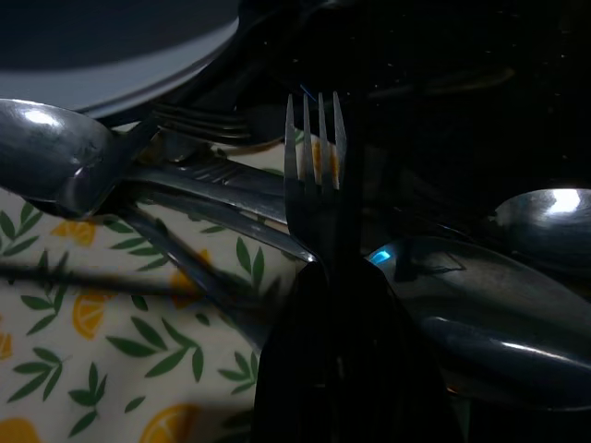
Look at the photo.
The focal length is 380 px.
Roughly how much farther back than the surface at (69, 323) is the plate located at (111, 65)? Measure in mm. Approx. 60 millimetres.
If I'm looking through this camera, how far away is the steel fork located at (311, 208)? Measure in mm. Approx. 126 millimetres.
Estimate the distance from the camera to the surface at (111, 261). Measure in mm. Approx. 139 millimetres.
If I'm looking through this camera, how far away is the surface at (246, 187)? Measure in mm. Approx. 138 millimetres.
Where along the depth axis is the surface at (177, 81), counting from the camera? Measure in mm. Approx. 183 millimetres.
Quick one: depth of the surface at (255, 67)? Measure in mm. Approx. 180 millimetres.
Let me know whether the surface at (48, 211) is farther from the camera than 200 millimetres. No.
